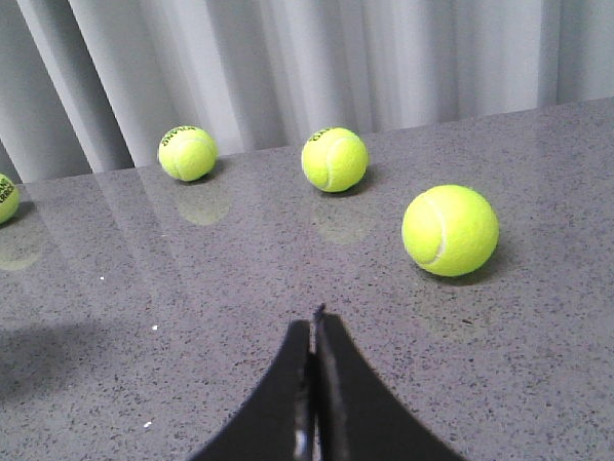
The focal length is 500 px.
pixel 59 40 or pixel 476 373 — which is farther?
pixel 59 40

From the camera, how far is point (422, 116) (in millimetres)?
645

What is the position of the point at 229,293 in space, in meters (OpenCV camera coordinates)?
(-0.063, 0.051, 0.415)

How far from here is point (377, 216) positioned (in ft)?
1.55

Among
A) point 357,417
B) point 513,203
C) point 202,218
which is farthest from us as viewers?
point 202,218

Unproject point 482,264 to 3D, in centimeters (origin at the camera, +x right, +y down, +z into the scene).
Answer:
(12.6, 2.4, 36.5)

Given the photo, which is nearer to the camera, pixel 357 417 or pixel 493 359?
pixel 357 417

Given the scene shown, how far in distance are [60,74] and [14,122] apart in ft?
0.37

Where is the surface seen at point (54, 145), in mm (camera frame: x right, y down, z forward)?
(-367, -124, 739)

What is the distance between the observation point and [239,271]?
1.438 ft

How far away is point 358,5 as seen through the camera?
594 mm

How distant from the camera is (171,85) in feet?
2.22

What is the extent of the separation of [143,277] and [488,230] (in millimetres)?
297

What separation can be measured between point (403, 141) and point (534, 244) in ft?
0.83

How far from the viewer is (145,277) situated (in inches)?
18.08

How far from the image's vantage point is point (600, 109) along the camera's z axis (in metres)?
0.58

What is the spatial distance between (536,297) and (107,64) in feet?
1.86

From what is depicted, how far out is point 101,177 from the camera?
69.5cm

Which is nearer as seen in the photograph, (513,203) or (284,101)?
(513,203)

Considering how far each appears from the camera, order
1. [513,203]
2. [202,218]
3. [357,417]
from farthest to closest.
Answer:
1. [202,218]
2. [513,203]
3. [357,417]

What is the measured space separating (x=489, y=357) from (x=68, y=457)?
0.850ft

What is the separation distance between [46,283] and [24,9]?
357 millimetres

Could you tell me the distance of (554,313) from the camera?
12.97 inches
